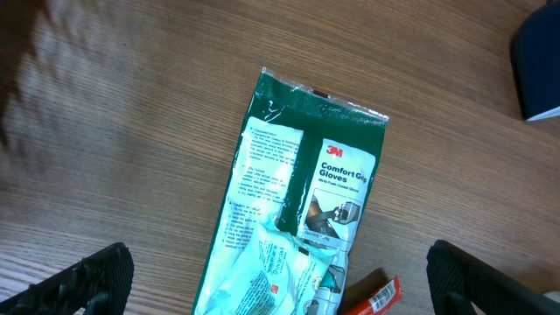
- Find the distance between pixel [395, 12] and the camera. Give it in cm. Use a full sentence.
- Pixel [395, 12] lies at roughly 30.6 cm from the camera.
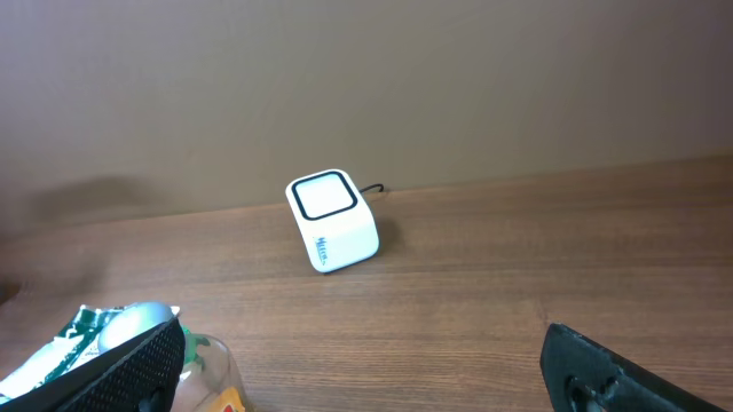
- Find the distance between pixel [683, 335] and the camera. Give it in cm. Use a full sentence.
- Pixel [683, 335] lies at roughly 28.6 cm from the camera.
